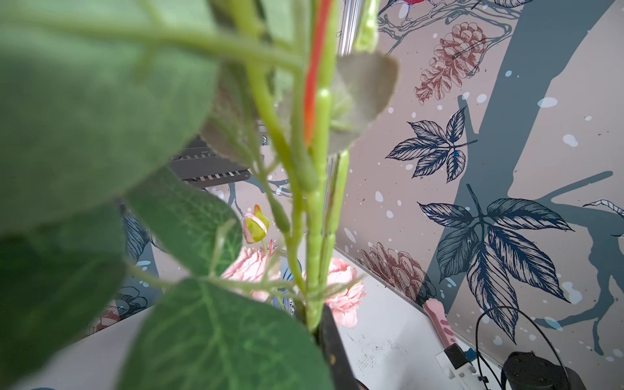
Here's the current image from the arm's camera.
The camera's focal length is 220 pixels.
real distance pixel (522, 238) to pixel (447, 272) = 19 centimetres
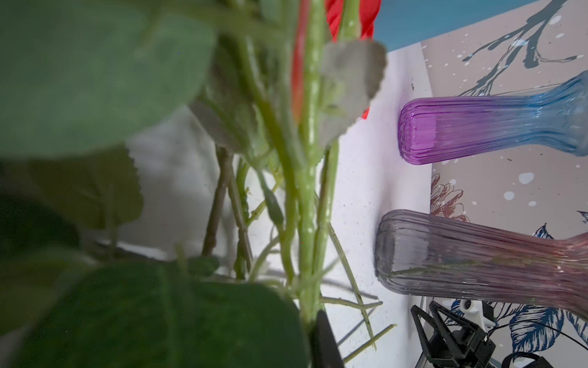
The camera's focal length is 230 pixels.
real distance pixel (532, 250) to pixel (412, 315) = 33 centimetres
